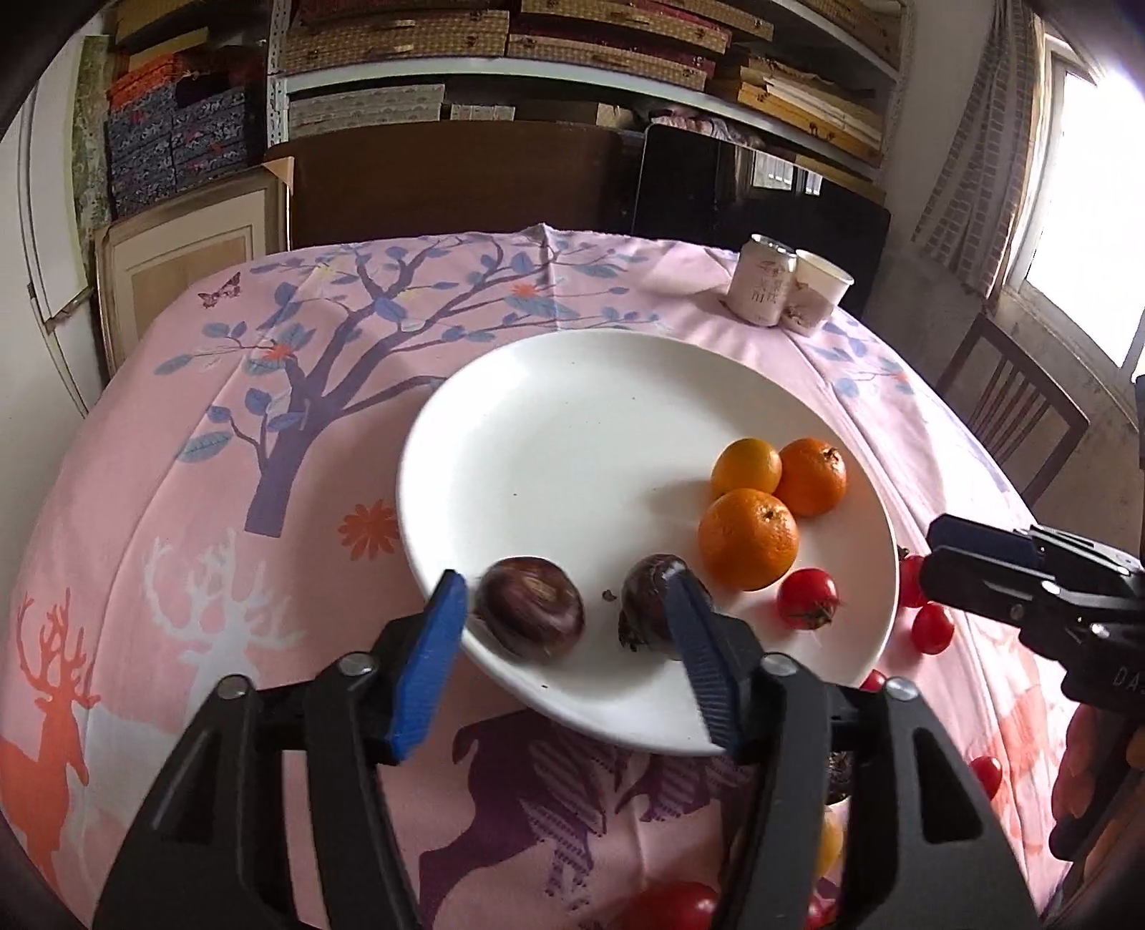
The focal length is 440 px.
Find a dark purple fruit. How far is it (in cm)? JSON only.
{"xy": [527, 601], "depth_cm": 15.2}
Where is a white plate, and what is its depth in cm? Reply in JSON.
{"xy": [574, 450], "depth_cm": 24.4}
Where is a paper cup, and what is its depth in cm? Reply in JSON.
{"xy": [821, 285], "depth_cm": 38.5}
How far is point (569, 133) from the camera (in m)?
0.85
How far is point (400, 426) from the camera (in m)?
0.24
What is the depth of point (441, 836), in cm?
11.1
